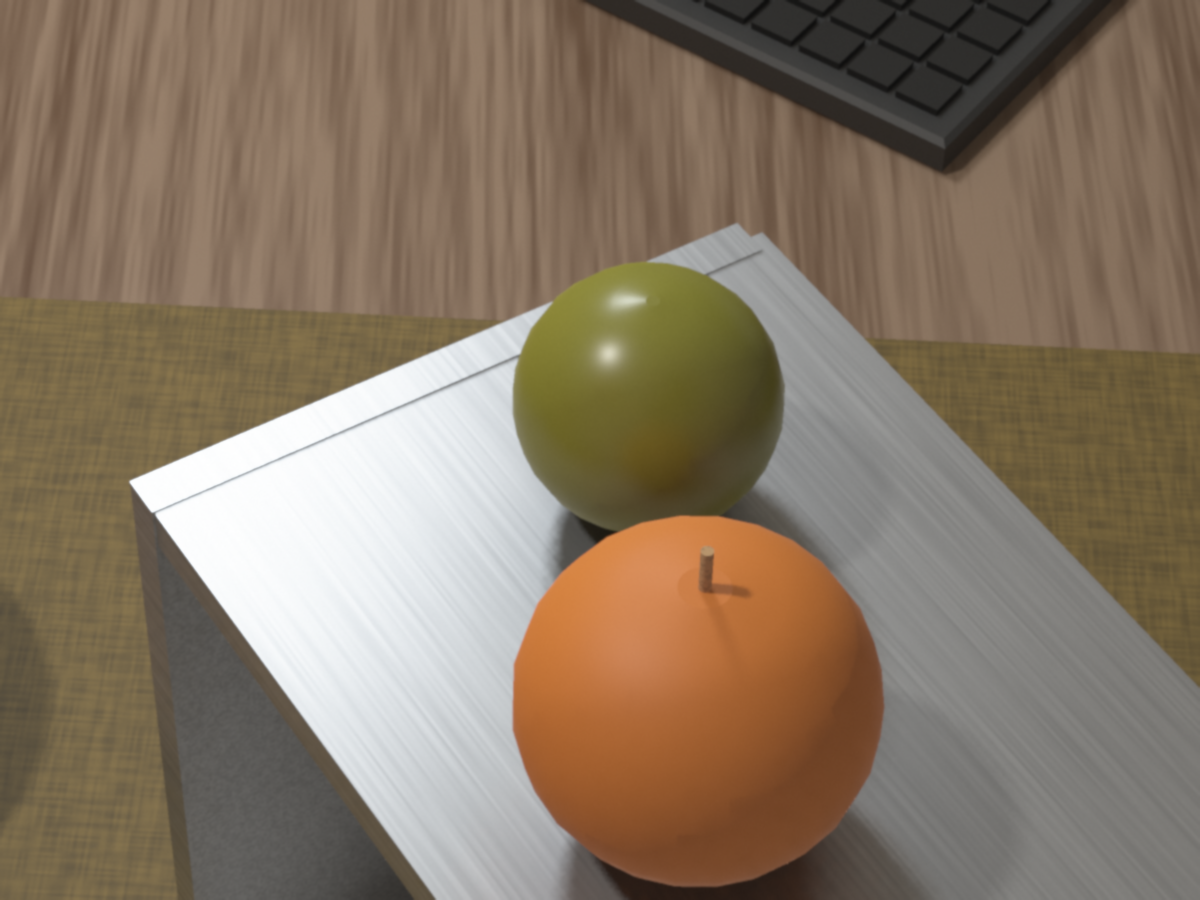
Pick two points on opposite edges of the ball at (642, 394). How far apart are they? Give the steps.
Actual span: about 5.6 cm
Edges: (513, 414), (781, 373)
Span in pixels = sqrt((781 - 513)^2 + (414 - 373)^2) = 271 px
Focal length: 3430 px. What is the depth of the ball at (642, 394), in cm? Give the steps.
Distance = focal length * actual span / span in pixels = 3430 * 5.6 / 271 = 70.9 cm
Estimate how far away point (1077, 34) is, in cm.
116.4
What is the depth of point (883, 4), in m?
1.150
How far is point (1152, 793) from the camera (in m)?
0.681
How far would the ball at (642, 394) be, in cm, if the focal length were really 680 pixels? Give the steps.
Distance = focal length * actual span / span in pixels = 680 * 5.6 / 271 = 14.1 cm
